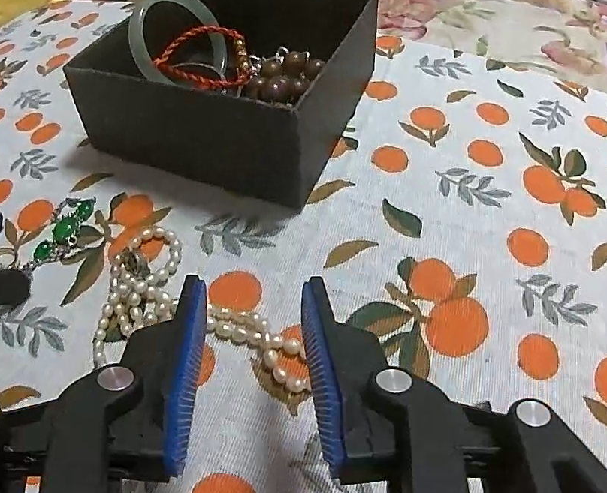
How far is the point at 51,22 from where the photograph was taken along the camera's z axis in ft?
1.213

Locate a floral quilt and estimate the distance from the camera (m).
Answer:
(482, 10), 0.955 m

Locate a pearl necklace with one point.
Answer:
(137, 295)

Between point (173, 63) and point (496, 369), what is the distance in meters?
0.256

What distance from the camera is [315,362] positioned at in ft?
0.319

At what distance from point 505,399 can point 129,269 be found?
0.157 metres

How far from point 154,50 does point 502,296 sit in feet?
0.768

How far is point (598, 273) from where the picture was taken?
179 mm

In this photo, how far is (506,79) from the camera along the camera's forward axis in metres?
0.271

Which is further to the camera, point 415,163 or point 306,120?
point 415,163

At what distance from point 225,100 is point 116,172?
0.091 metres

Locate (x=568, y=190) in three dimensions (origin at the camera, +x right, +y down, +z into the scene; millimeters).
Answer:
(137, -24, 210)

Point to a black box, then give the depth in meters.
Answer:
(197, 137), 0.194 meters

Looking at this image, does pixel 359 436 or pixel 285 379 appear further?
pixel 285 379

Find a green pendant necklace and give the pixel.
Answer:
[65, 235]

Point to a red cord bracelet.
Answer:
[197, 58]

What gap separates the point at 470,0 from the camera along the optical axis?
985 millimetres

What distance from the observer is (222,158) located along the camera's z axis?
199mm

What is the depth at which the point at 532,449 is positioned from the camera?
2.58 inches

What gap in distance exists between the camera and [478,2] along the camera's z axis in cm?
97.7

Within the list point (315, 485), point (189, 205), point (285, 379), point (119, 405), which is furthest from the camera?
point (189, 205)

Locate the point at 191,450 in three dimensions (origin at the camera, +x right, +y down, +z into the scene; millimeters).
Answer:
(-36, 70, 143)
